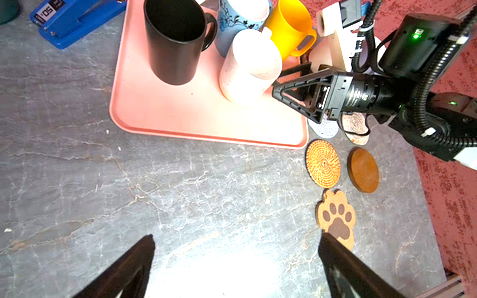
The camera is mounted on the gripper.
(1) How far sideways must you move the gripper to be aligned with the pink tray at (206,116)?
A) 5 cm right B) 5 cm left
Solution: B) 5 cm left
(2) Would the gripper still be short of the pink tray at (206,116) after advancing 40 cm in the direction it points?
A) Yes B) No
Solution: B) No
